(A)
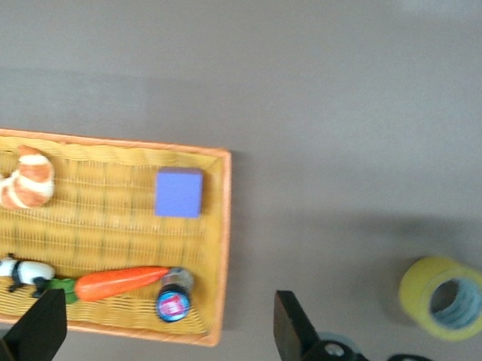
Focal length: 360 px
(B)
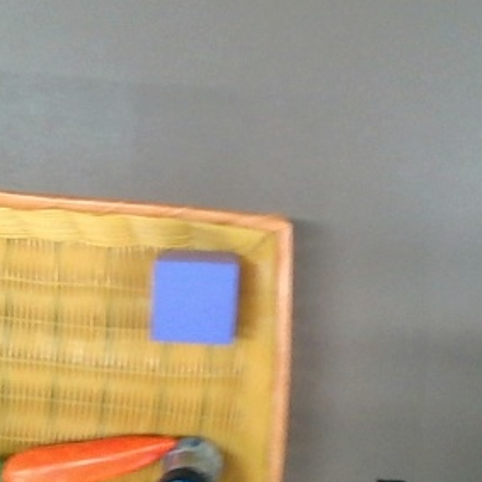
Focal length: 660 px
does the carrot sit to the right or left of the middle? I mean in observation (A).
left
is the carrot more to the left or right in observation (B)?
left
